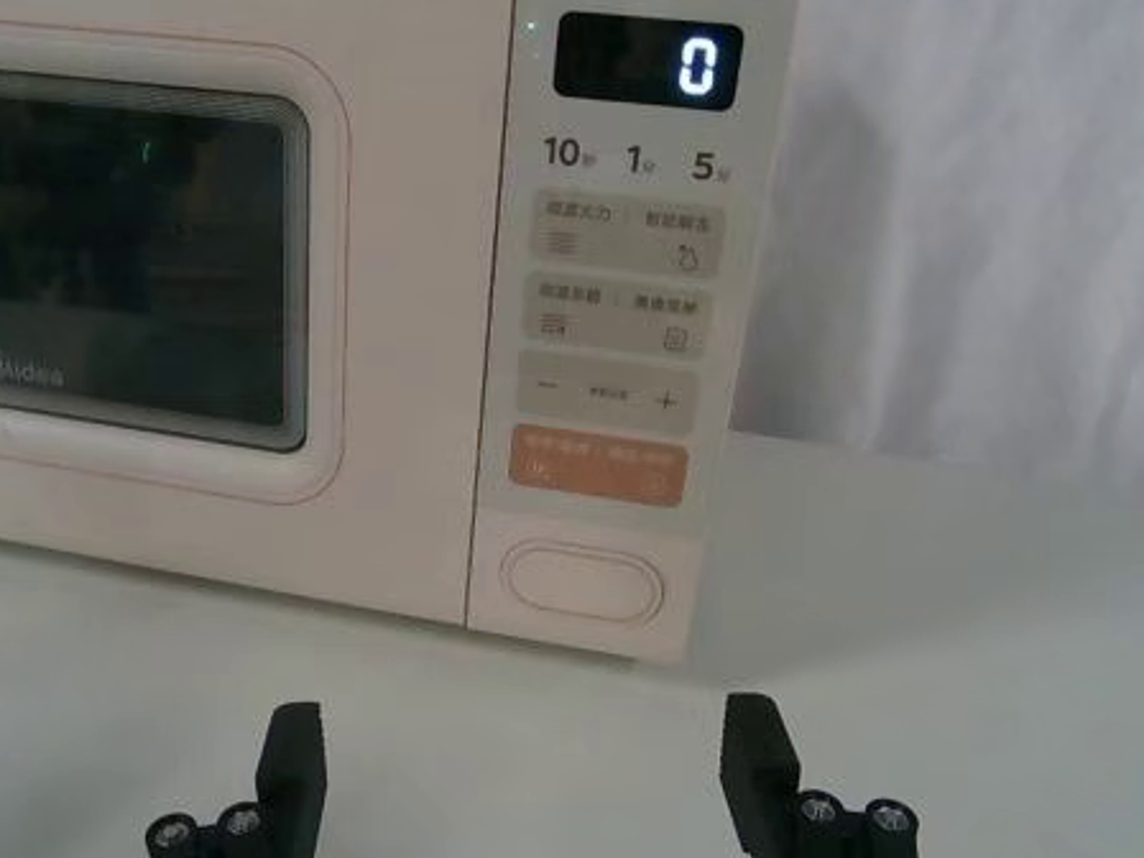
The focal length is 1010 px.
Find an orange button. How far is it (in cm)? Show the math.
Pixel: (555, 458)
Endpoints: (512, 453), (686, 478)
Size in the image = √((686 − 512)² + (478 − 453)²) = 176 px
Real size ≈ 5.9 cm
Distance from the camera = focal length × real size / size in the image = 1010 × 5.9 / 176 = 33.9 cm
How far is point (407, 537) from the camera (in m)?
0.364
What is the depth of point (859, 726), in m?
0.361
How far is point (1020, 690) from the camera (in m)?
0.386
